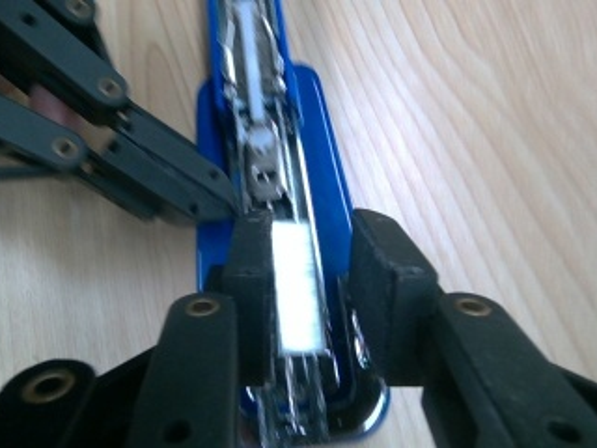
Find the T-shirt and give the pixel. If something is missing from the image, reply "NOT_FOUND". NOT_FOUND
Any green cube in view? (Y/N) N
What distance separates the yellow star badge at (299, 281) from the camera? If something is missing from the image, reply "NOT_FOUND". NOT_FOUND
